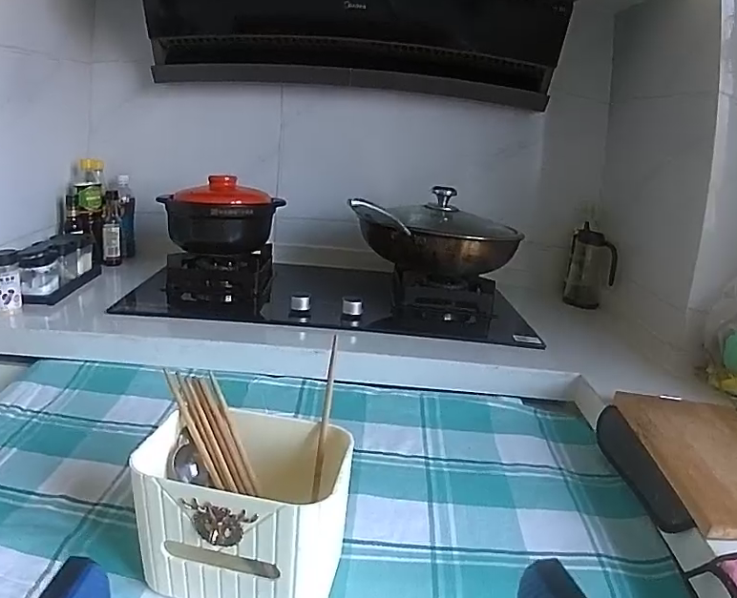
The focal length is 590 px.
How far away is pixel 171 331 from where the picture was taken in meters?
0.90

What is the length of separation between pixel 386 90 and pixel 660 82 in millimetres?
627

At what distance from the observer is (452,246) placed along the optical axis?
103.3 centimetres

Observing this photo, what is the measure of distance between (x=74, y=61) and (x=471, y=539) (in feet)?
4.30

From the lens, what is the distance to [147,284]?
112.6cm

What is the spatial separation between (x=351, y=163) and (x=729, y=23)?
0.91 metres

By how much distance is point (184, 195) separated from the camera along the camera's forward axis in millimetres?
1093

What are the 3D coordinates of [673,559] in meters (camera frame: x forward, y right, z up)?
(0.537, 0.345, -0.268)

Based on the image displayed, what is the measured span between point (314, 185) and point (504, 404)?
0.76m

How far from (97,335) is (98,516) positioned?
41.2 centimetres

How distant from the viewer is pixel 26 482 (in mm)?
551

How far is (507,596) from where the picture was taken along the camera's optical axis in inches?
18.77

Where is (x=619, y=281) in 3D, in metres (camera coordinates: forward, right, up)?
(1.245, 0.565, 0.055)

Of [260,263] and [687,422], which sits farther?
[260,263]

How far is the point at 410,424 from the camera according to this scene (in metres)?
0.79

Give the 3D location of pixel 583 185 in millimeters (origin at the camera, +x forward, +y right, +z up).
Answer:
(1400, 542, 299)

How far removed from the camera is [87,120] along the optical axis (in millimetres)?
1309

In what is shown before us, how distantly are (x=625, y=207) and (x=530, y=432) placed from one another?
693 mm

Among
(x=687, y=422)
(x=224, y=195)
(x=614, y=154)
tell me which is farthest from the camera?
(x=614, y=154)

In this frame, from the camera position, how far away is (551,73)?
1.21m

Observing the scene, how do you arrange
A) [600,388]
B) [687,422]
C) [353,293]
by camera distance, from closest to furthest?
[687,422] → [600,388] → [353,293]

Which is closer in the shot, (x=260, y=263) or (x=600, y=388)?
(x=600, y=388)

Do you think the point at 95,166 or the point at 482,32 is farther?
the point at 95,166
